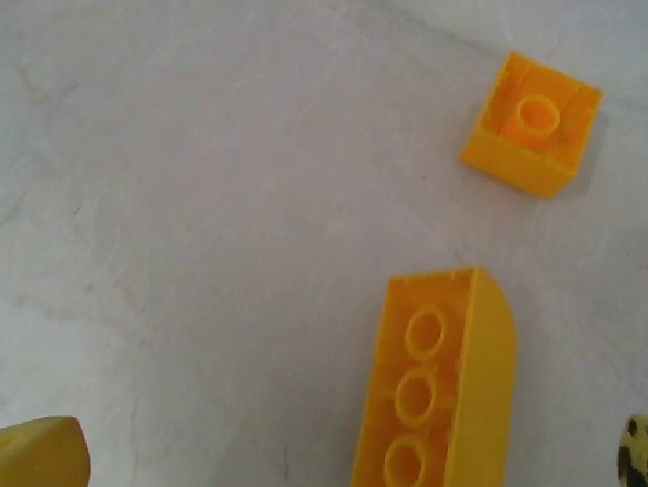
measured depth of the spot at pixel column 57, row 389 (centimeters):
14.9
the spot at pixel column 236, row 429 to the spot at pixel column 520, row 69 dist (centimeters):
13.4
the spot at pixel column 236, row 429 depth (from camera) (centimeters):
14.8
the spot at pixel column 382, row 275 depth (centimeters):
16.3
